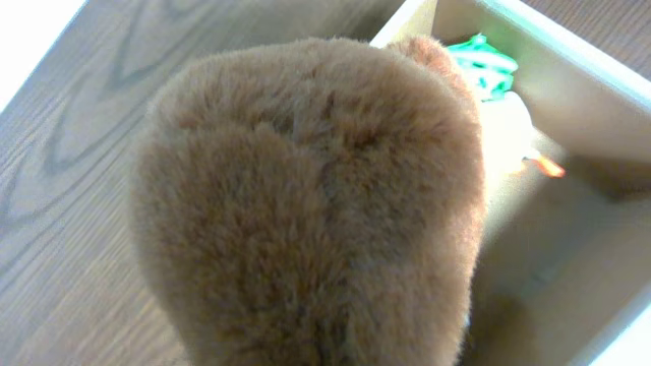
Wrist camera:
Input: Which is at less depth: pixel (505, 330) or pixel (268, 206)? Reply in plain English.
Output: Pixel (268, 206).
Input: Which is at less depth: pixel (573, 286) or pixel (84, 331)? Reply in plain English.
Output: Pixel (573, 286).
Input: Which is at less depth: pixel (213, 31) or pixel (512, 207)? Reply in plain English.
Output: Pixel (512, 207).
Input: distance camera pixel (294, 116)
A rough figure will do. Reply in plain English.
Output: Close to 6 cm.
Input: So how far is pixel (294, 116) from pixel (573, 286)? A rough figure will do. Reply in plain English.
Output: My estimate is 24 cm.
Input: How far is pixel (84, 331) to pixel (213, 31)? A rough figure will do. Reply in plain English.
Output: I get 32 cm.
